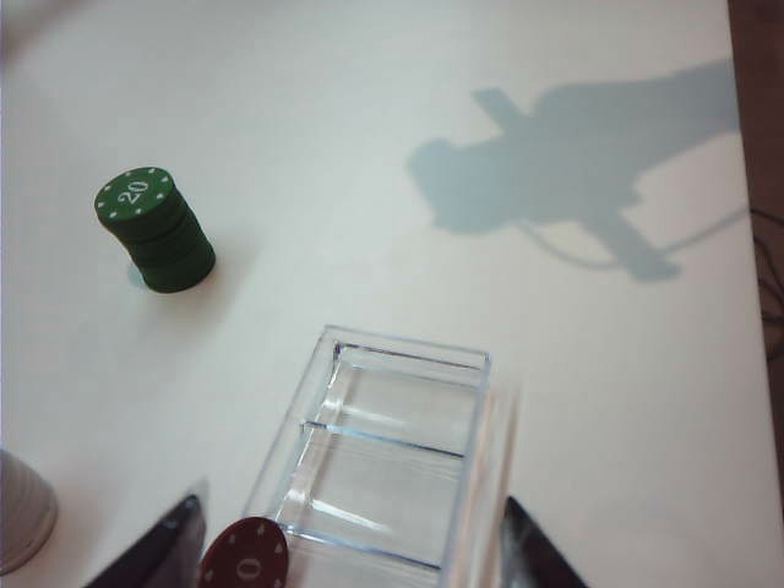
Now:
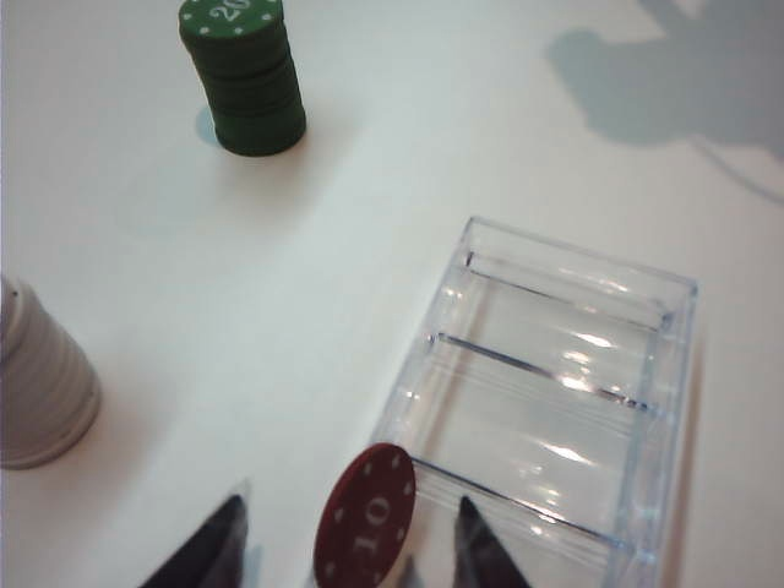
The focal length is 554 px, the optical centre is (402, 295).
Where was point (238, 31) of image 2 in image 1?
[138, 211]
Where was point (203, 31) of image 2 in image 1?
[112, 215]
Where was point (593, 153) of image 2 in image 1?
[440, 248]
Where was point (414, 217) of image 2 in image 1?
[299, 323]
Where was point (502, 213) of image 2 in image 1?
[368, 310]
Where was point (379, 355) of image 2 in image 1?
[269, 444]
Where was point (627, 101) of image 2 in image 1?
[469, 198]
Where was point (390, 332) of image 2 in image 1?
[278, 423]
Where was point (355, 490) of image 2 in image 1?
[222, 556]
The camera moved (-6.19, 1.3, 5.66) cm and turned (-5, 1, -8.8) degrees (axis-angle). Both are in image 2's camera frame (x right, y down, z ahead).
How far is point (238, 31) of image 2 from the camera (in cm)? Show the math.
Match in image 1: (138, 211)
Lens distortion: small
Without the rotation = (138, 211) rotated by (5, -1, 8.8) degrees = (141, 118)
Parallax in x = 141 - 238 = -97 px
Pixels from centre = 141 - 402 = -261 px
Depth = (focal length · move right - pixels from centre · move ahead) / parallax = (554 · (-6.19) - (-261) · 5.66) / (-97) = (-3429.26 - (-1477.26)) / (-97) = -1952 / (-97) = 20.1 cm
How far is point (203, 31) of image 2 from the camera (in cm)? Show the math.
Match in image 1: (112, 215)
Lens distortion: small
Without the rotation = (112, 215) rotated by (5, -1, 8.8) degrees = (113, 118)
Parallax in x = 113 - 203 = -90 px
Pixels from centre = 113 - 402 = -289 px
Depth = (focal length · move right - pixels from centre · move ahead) / parallax = (554 · (-6.19) - (-289) · 5.66) / (-90) = (-3429.26 - (-1635.74)) / (-90) = -1793.52 / (-90) = 19.9 cm
